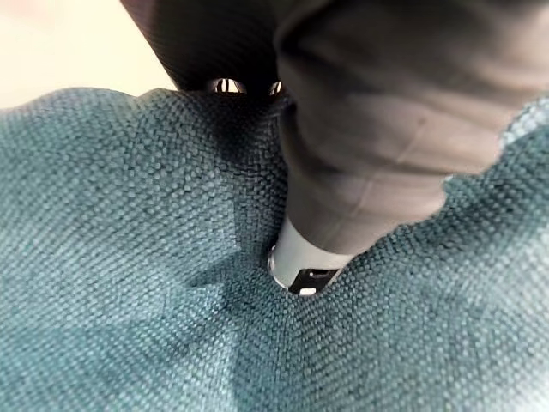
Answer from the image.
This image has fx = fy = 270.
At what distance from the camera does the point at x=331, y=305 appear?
approx. 8.4 cm
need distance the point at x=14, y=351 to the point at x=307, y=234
approx. 9.2 cm
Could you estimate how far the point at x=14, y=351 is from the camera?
approx. 7.7 cm
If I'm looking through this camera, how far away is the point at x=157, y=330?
approx. 8.4 cm
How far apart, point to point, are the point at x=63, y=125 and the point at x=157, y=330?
approx. 6.3 cm
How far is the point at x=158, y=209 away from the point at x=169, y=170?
approx. 1.1 cm
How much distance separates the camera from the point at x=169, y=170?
approx. 7.2 cm
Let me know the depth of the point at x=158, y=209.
approx. 7.3 cm
